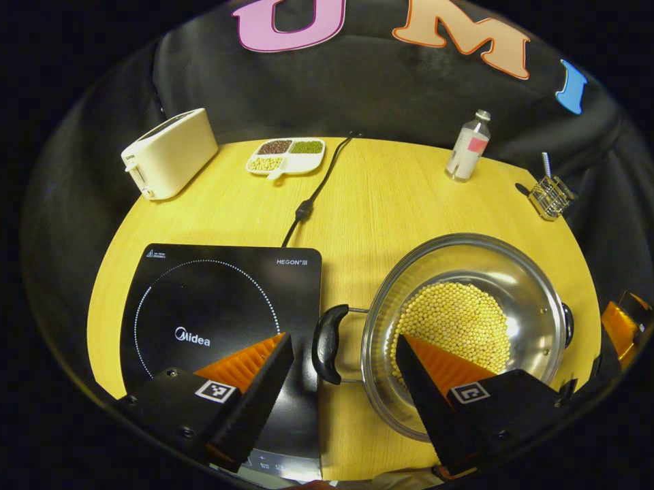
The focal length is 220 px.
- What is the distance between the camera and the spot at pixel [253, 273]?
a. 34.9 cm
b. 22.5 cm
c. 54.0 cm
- b
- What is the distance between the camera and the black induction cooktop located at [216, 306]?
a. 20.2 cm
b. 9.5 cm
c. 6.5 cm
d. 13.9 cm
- a
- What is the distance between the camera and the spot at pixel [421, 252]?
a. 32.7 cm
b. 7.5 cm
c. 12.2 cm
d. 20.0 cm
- d
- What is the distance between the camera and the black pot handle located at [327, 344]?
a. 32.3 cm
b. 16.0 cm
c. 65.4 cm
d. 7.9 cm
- b
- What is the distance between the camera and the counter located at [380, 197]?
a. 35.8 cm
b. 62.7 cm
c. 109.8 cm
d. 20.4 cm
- a
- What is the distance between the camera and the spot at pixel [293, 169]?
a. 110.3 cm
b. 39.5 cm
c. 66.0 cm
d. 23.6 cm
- b
